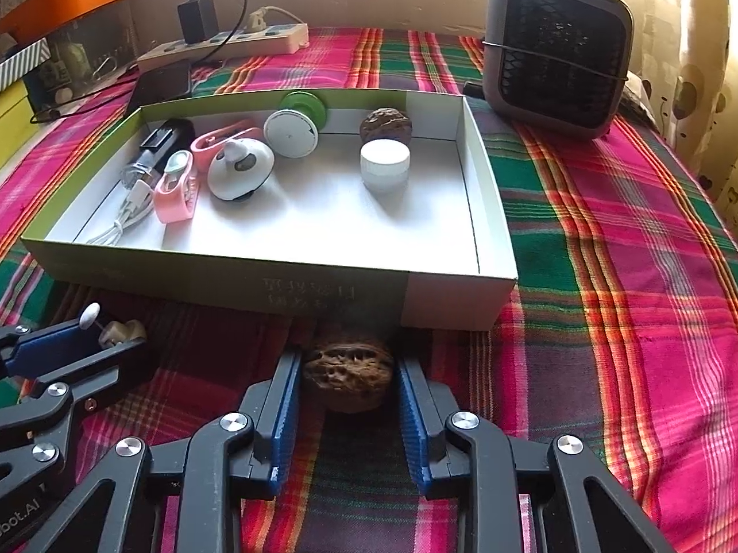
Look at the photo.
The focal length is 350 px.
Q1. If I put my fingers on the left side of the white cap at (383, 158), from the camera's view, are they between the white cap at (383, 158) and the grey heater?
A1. no

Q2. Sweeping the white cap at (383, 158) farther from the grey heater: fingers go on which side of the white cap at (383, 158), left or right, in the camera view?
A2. right

